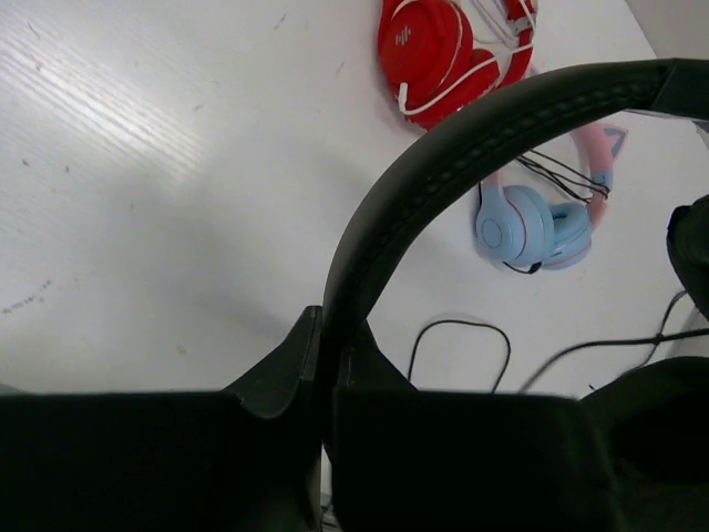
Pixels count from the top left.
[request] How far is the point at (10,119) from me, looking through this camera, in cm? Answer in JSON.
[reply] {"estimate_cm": 30.8}
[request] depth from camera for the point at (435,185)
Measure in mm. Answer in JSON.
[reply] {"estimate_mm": 96}
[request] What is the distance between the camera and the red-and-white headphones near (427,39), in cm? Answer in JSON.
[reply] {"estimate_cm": 35.5}
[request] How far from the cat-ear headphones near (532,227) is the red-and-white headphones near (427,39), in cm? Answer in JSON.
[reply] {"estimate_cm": 21.0}
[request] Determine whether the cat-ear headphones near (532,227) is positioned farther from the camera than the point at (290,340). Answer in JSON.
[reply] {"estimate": true}
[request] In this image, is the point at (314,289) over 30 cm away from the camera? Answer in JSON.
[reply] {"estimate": true}
